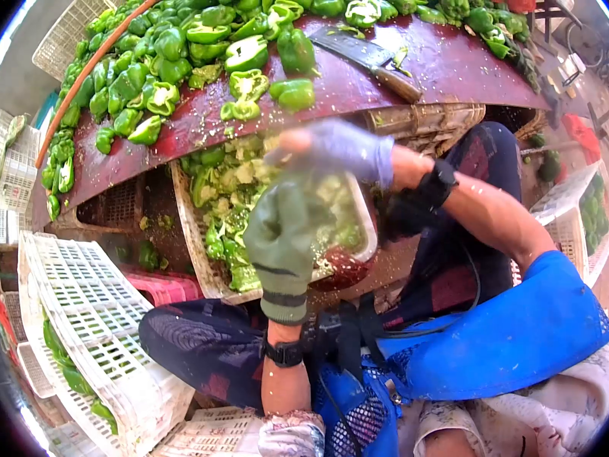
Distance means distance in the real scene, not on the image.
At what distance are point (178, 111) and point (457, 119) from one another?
1.939ft

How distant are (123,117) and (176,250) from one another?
1.685ft

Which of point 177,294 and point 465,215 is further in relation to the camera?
point 177,294

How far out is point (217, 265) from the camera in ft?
1.719

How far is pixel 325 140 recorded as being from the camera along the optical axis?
22.5 cm

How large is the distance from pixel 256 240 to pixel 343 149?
0.125 metres

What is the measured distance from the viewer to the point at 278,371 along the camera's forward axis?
235 millimetres

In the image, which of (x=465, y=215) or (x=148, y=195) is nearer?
(x=465, y=215)

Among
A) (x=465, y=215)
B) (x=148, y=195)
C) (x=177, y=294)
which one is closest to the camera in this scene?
(x=465, y=215)

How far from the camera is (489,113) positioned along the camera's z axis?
0.671m

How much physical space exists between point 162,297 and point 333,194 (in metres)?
0.472

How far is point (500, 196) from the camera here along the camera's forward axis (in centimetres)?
19.9

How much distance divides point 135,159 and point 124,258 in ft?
1.760

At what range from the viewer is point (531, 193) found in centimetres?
62.8

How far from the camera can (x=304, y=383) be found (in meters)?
0.251

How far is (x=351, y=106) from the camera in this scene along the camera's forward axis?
0.348m

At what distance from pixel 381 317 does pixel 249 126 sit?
0.381 meters

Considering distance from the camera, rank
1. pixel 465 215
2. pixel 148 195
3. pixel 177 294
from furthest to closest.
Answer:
pixel 148 195 → pixel 177 294 → pixel 465 215

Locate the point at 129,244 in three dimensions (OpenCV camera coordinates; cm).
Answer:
(-73.4, 8.1, 77.6)

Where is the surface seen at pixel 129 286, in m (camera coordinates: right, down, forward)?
(-0.443, 0.155, 0.457)

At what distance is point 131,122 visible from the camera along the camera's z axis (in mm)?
385

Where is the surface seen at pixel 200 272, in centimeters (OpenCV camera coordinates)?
(-21.1, 9.1, 44.1)
